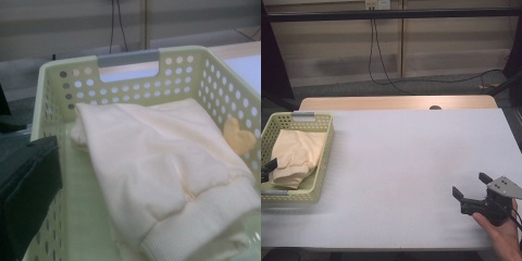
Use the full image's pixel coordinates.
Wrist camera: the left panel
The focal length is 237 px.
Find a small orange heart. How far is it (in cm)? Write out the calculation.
Position in the image: (238, 136)
Edges: (229, 144), (244, 129)
Apparent span = sqrt((244 - 229)^2 + (144 - 129)^2) = 21 px
Physical span: about 2.1 cm
Depth = focal length * physical span / apparent span = 237 * 2.1 / 21 = 23.7 cm
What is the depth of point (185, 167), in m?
0.194
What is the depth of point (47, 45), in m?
1.321
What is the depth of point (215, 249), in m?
0.165
